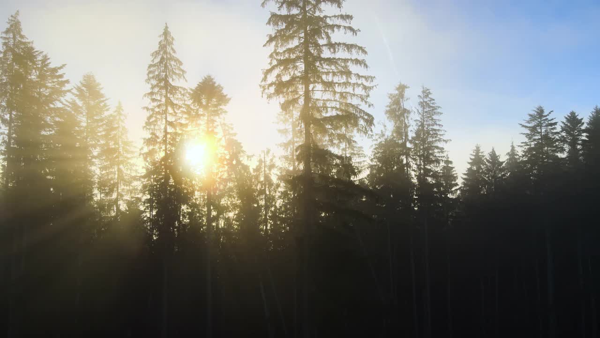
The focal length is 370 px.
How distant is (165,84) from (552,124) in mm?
37823

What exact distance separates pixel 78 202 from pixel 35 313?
25.1 ft

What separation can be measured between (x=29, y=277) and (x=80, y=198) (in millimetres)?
6039

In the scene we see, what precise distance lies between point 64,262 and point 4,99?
11.9 meters

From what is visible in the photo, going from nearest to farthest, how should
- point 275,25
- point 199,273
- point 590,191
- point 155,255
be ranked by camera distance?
point 275,25, point 155,255, point 199,273, point 590,191

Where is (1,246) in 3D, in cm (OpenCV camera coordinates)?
(-1951, 504, 2388)

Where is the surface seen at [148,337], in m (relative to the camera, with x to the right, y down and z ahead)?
(-10.94, 12.15, 26.33)

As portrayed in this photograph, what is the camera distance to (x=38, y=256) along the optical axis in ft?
81.3

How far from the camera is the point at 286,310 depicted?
100 feet

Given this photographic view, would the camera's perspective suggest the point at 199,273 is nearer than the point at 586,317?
Yes

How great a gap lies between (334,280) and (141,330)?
16.1m

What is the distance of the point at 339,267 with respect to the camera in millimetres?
16844

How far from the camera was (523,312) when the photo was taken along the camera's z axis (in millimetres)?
40750

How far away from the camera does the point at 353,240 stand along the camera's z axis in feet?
67.9

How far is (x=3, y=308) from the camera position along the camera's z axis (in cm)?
2220

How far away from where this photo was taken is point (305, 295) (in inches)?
637

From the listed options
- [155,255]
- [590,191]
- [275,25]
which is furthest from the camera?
[590,191]

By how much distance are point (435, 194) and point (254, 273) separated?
16682 mm

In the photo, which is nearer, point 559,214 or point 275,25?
point 275,25

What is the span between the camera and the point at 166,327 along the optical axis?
23.4 metres

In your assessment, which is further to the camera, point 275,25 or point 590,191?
point 590,191

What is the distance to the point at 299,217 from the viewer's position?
58.6 ft

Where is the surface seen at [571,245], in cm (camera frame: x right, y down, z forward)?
(2895, 812, 3891)
